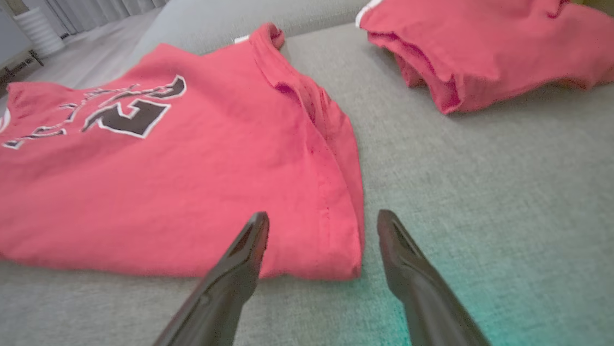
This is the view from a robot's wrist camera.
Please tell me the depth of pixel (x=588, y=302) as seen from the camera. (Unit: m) 0.082 m.
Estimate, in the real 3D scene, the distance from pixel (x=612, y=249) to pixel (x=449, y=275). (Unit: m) About 0.064 m, straight-line.
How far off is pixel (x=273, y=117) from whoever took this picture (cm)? Approximately 17.1 cm.
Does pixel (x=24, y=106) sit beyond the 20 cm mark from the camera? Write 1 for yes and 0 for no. 1
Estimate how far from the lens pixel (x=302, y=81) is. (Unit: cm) 17.8 cm or so.
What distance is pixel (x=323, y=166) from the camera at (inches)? It's about 5.2 in away.
